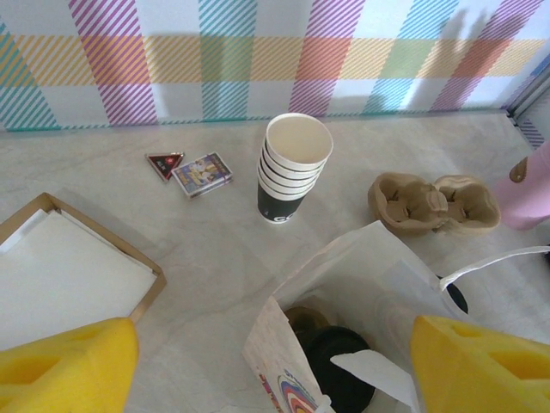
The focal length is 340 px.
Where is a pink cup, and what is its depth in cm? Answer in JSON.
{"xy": [522, 194], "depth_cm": 58.3}
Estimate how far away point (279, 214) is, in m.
0.529
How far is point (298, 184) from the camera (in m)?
0.449
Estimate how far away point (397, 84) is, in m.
0.705
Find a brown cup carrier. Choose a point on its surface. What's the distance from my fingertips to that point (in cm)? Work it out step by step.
Where the fingertips would meet: pixel (272, 335), depth ~ 9.3 cm
Brown cup carrier: pixel (459, 206), depth ~ 60.3 cm
Forward = object depth - fingertip depth = 60.3 - 9.3 = 51.0 cm
Right of the fingertips ~ 34.0 cm
Down from the fingertips ~ -3.8 cm
Distance = sqrt(forward**2 + right**2 + down**2) = sqrt(51.0**2 + 34.0**2 + (-3.8)**2) = 61.4 cm
